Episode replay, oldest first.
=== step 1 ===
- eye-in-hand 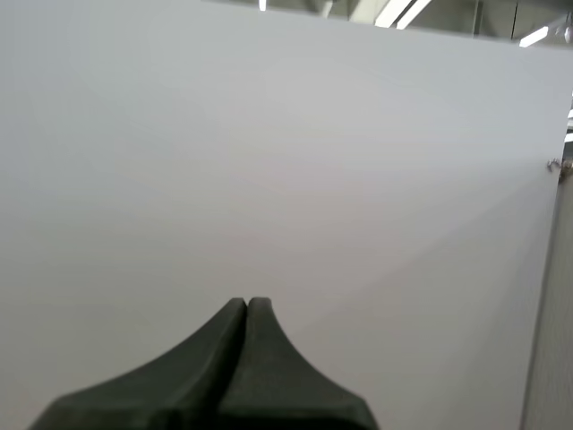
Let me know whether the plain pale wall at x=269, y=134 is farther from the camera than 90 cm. no
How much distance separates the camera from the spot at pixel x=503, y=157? roughly 48.4 cm
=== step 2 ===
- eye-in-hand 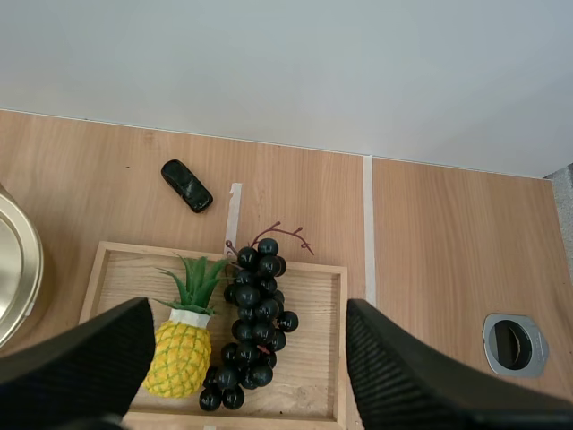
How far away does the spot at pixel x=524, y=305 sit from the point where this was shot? roughly 42.1 cm
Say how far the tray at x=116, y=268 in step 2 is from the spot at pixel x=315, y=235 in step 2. roughly 22.0 cm
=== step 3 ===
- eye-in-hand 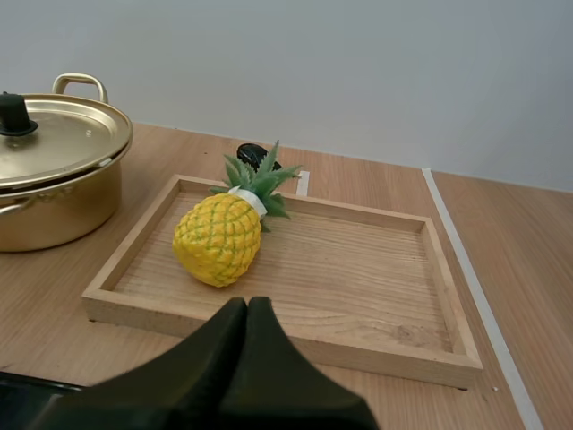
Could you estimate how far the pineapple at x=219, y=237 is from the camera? roughly 23.1 cm
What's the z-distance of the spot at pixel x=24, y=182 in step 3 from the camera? roughly 22.9 cm
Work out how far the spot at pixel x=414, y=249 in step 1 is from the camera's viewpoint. roughly 48.2 cm
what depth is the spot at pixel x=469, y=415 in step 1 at roughly 50.7 cm
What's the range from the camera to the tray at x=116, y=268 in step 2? roughly 36.1 cm
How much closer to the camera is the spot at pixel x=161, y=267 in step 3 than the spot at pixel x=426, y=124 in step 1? 20.5 cm
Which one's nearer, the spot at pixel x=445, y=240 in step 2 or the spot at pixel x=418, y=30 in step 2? the spot at pixel x=418, y=30 in step 2
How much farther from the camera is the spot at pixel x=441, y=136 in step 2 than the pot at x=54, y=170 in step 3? 16.3 cm
